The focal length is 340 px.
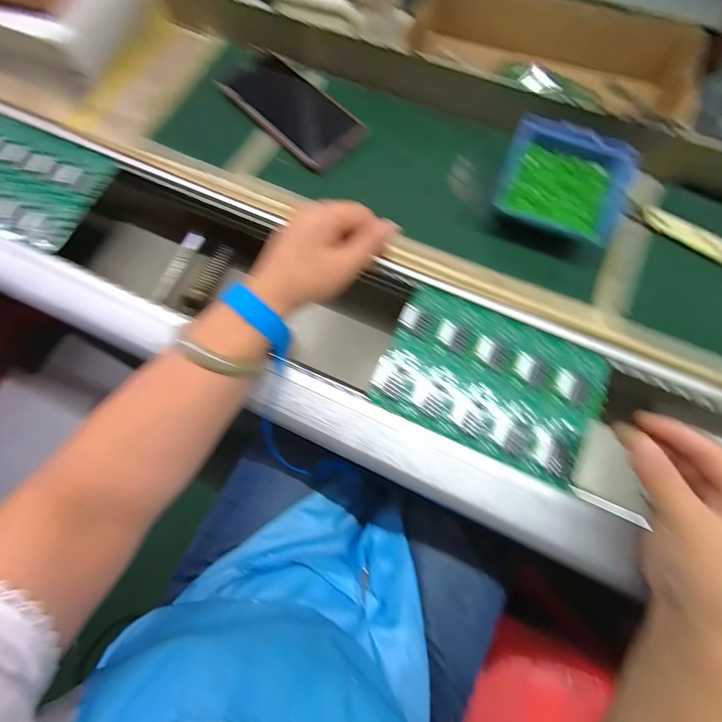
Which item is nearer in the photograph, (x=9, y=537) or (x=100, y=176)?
(x=9, y=537)

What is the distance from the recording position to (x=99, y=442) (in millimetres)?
237

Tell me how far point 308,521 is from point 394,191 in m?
0.39

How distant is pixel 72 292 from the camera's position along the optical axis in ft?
1.27

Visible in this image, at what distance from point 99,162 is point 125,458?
34.1cm

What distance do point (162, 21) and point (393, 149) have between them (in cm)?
32.6

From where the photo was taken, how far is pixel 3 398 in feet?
3.71

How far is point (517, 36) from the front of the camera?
51.3cm

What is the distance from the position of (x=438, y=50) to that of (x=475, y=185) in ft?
1.03

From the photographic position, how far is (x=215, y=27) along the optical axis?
423mm

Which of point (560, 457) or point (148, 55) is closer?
point (560, 457)

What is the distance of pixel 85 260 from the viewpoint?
459 millimetres

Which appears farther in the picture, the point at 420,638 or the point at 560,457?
the point at 420,638

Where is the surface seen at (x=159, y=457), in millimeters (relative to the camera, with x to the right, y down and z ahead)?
(-151, 72, 257)

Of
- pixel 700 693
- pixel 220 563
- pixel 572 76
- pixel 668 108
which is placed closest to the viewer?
pixel 700 693

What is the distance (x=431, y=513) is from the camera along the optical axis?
0.43m

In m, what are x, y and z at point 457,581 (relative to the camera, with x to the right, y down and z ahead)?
(0.110, 0.250, 0.389)

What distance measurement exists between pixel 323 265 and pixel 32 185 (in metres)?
0.37

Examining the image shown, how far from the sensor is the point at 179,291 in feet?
1.42

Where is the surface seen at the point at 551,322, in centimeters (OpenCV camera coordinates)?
(17.4, -3.5, 31.4)

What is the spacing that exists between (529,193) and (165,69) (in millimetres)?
442

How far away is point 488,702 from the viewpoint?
0.46 meters

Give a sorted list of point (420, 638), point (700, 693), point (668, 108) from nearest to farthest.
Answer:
1. point (700, 693)
2. point (420, 638)
3. point (668, 108)
